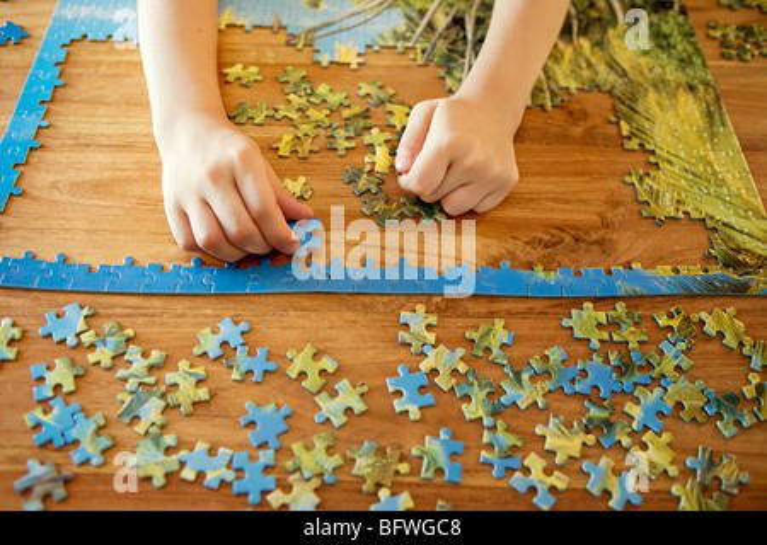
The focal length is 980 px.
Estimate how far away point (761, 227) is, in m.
0.50
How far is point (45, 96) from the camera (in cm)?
51.6
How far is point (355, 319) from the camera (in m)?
0.45
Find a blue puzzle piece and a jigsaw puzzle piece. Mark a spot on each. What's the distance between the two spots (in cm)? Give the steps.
Blue puzzle piece: at (253, 476), depth ≈ 40.9 cm
Jigsaw puzzle piece: at (539, 482), depth ≈ 41.5 cm
Difference in the image plane ≈ 12.0 cm
Depth difference = 41.5 - 40.9 = 0.6 cm
Total distance = √(difference in the image plane² + depth difference²) = √(12.0² + 0.6²) = 12.0 cm
